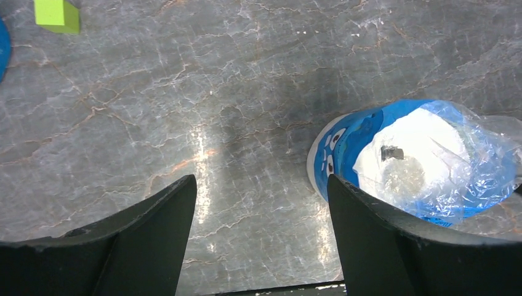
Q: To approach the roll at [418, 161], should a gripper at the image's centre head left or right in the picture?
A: right
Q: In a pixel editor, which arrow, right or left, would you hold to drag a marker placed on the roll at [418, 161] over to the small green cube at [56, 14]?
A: left
